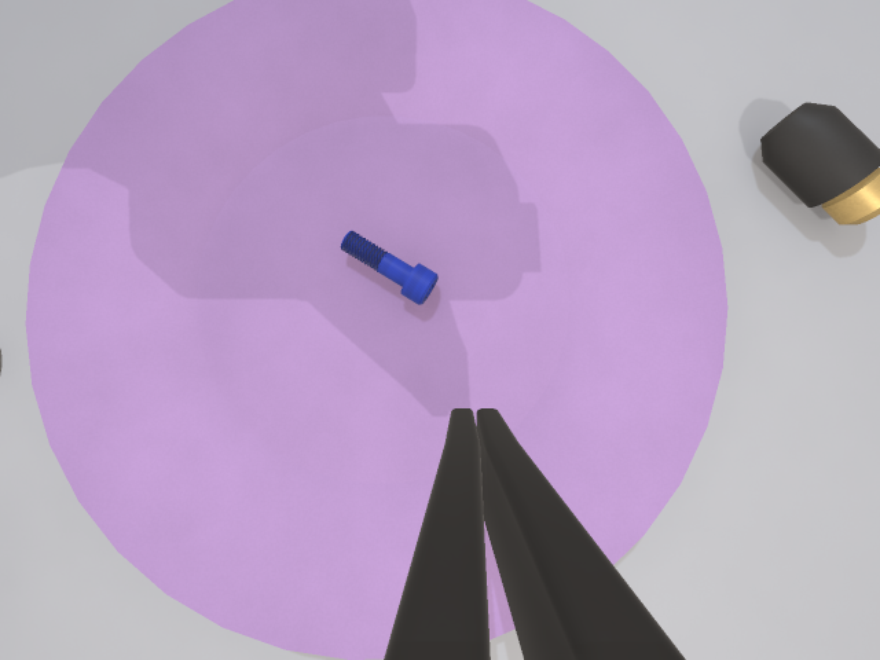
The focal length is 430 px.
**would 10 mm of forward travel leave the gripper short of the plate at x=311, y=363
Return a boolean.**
True

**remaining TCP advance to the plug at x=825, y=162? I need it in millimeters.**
Approximately 33 mm

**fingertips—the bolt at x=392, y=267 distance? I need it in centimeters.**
Approximately 6.3 cm

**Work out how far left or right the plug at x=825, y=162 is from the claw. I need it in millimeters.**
Right by 118 mm

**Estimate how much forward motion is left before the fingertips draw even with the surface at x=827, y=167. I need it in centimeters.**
Approximately 3.3 cm

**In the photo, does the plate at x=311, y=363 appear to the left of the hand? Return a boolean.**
True

